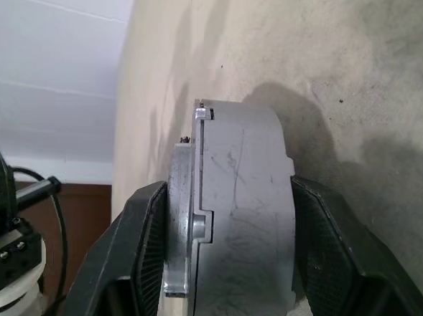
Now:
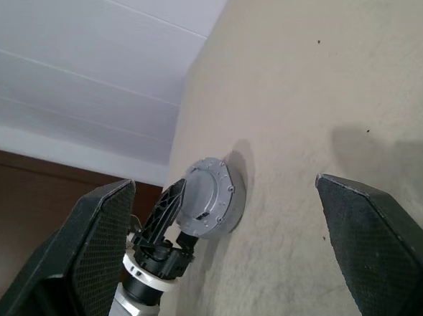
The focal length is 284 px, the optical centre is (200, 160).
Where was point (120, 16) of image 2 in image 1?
[32, 11]
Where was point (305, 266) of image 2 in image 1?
hidden
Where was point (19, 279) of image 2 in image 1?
on the gripper
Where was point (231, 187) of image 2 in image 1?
moved
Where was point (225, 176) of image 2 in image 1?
moved
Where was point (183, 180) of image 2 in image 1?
moved
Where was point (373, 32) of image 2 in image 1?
out of view
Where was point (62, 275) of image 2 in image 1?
on the gripper
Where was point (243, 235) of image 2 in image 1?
hidden
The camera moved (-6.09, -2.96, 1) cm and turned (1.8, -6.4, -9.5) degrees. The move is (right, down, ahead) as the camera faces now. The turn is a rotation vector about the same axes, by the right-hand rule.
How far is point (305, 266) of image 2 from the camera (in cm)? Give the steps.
Match in image 1: hidden, so can't triangulate
Depth ≈ 19.4 cm
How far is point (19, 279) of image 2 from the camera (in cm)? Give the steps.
Match in image 1: it moves with the camera, so can't triangulate
Depth ≈ 5.8 cm
